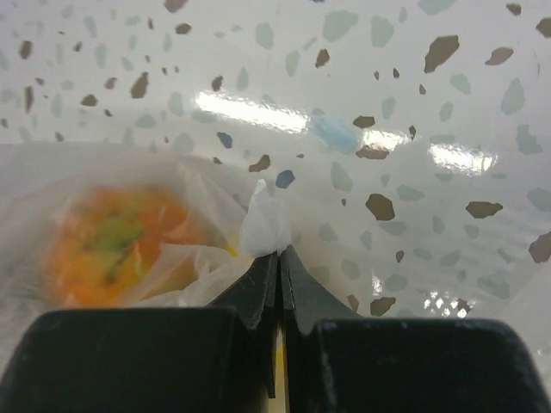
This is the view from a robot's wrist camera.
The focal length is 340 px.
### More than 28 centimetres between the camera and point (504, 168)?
no

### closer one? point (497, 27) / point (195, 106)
point (497, 27)

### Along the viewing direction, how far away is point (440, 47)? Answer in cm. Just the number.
20.6

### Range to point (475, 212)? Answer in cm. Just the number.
21.2

